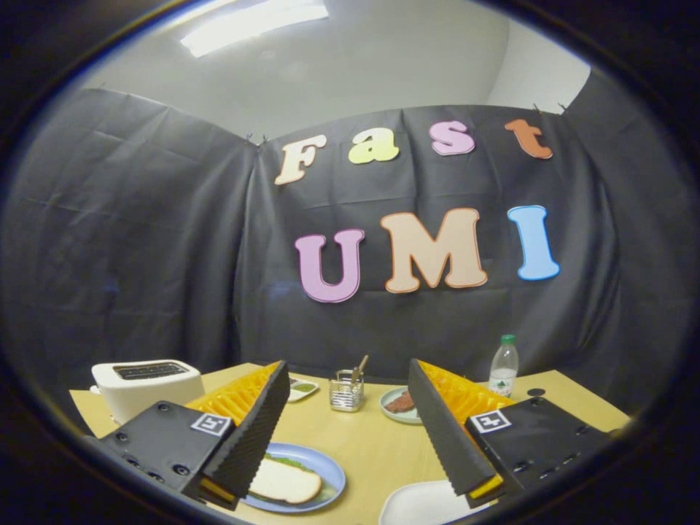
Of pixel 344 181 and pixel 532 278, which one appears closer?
pixel 532 278

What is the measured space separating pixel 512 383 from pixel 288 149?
5.303 ft

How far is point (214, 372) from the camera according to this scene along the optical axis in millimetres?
729

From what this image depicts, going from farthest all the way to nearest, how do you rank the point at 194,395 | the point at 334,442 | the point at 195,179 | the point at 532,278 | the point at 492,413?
the point at 195,179, the point at 532,278, the point at 334,442, the point at 194,395, the point at 492,413

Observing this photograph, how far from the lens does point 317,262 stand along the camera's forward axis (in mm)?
1037

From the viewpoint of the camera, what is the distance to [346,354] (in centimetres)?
90.5

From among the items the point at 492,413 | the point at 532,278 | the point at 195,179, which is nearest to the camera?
the point at 492,413

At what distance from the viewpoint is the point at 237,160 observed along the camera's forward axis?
3.987ft

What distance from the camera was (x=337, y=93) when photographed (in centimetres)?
127.1

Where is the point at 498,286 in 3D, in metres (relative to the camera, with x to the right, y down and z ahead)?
(0.548, 0.098, 0.760)

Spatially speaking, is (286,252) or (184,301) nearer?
(184,301)

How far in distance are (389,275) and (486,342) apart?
48.5cm

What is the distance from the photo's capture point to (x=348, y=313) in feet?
3.09

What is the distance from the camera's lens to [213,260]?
102.8 cm

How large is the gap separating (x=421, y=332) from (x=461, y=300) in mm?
203

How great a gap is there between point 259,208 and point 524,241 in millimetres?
1277

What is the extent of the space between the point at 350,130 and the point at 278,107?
2.584 feet

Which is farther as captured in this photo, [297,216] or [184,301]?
[297,216]

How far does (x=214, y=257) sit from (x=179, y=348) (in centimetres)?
52.3

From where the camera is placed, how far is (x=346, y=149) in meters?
1.13

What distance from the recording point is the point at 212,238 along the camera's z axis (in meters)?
1.04

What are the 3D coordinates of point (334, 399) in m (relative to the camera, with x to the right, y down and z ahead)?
(-0.043, 0.406, 0.522)

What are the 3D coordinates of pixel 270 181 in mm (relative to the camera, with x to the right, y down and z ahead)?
(-451, -529, 1244)
